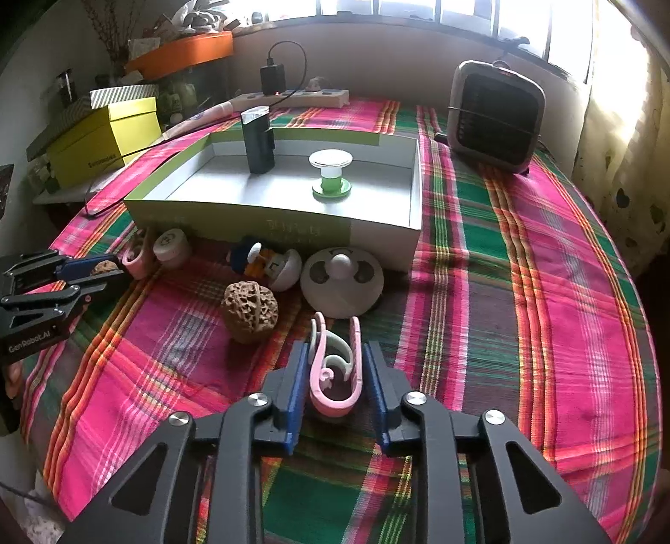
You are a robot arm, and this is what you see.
[INFO] camera range to the spot at (252, 242) (mm): 161
[INFO] camera range to the heater near (495, 116) (mm): 224
[INFO] camera range to the white round fan near (342, 282) (mm): 137
